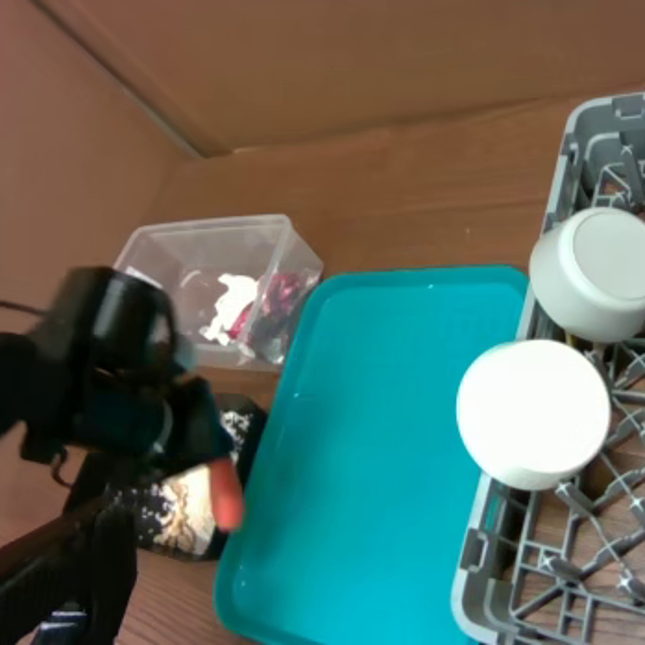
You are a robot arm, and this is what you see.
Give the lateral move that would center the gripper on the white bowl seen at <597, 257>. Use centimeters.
right 14.5
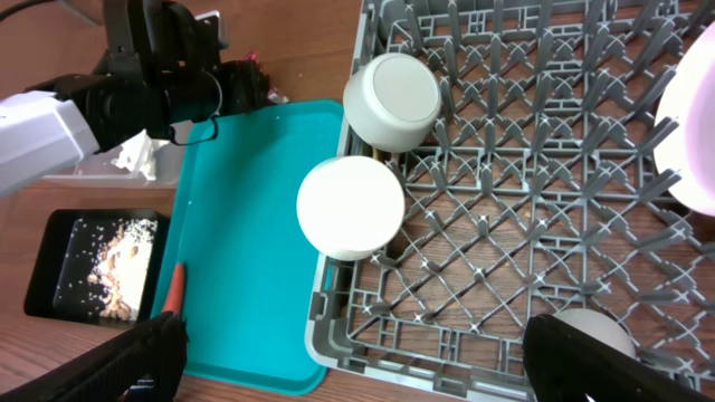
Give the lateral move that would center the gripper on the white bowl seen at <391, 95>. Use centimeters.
right 3.9
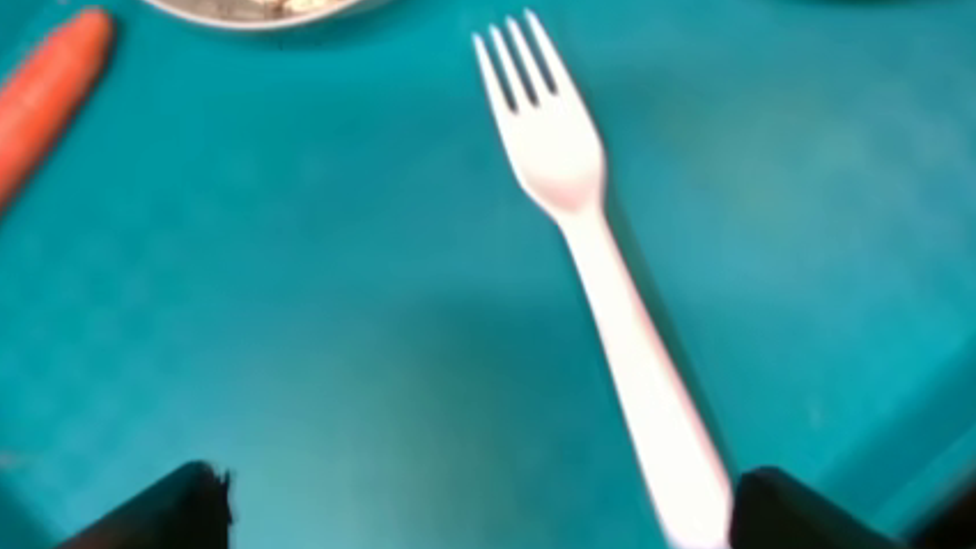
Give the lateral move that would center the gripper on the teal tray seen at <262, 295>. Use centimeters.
left 6.8
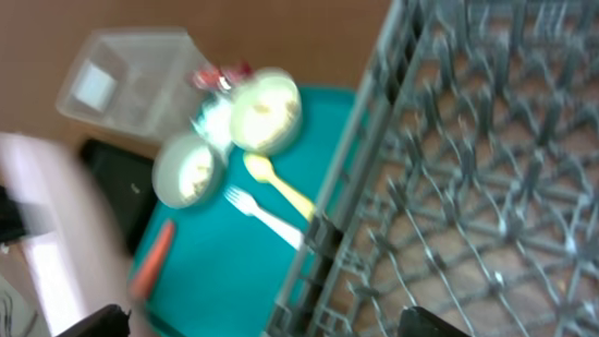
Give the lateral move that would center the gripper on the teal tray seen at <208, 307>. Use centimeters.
left 7.9
